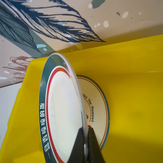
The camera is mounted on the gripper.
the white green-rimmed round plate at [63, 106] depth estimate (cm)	19.7
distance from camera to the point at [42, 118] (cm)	23.2
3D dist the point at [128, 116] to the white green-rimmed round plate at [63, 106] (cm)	13.9
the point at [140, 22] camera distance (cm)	18.3
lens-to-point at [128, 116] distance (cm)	19.0
